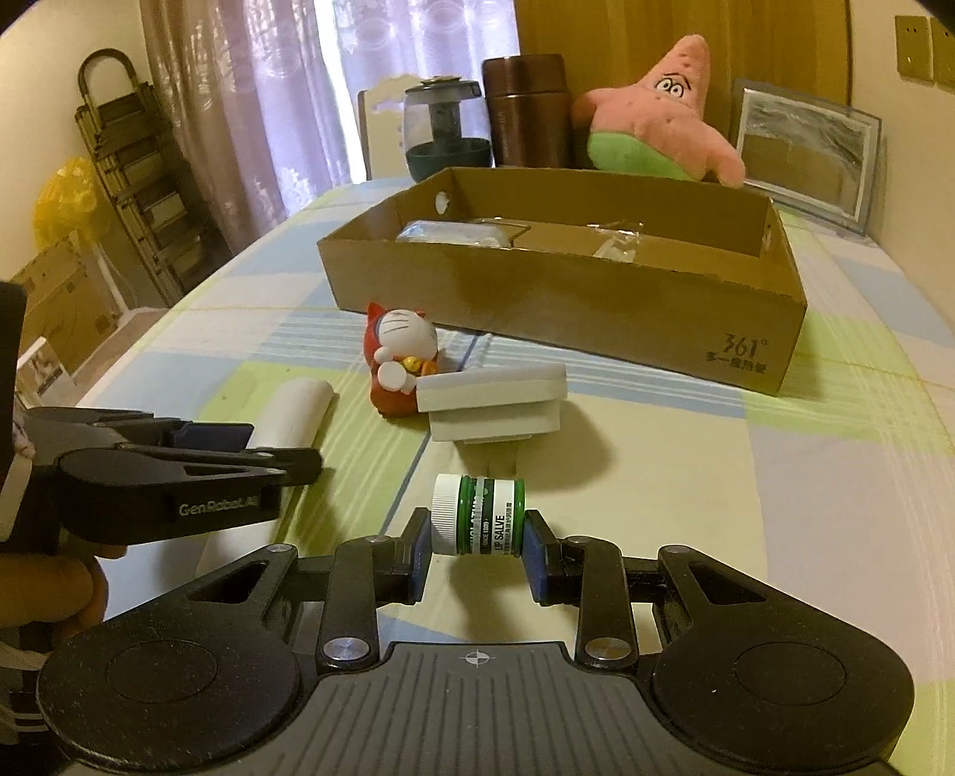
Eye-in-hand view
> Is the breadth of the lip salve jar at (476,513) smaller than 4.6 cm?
Yep.
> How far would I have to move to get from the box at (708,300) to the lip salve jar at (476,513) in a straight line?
Around 16.8 cm.
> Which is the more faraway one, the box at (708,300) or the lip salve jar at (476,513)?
The box.
